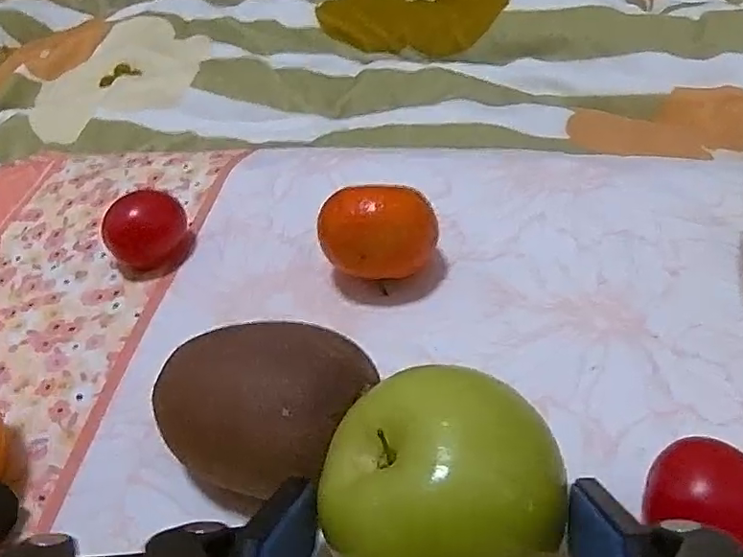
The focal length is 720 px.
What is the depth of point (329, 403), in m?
0.168
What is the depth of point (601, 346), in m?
0.215
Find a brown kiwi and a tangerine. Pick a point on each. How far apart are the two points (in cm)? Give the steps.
Brown kiwi: at (261, 407), depth ~ 16.7 cm
Tangerine: at (376, 228), depth ~ 22.4 cm
Difference across the image ~ 5.5 cm
Depth difference = 22.4 - 16.7 = 5.7 cm
Straight-line distance = sqrt(difference across the image**2 + depth difference**2) = sqrt(5.5**2 + 5.7**2) = 7.9 cm
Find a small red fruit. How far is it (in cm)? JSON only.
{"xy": [708, 490], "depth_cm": 15.3}
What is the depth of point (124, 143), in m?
0.700
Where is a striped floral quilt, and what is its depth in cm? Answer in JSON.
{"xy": [428, 22], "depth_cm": 80.0}
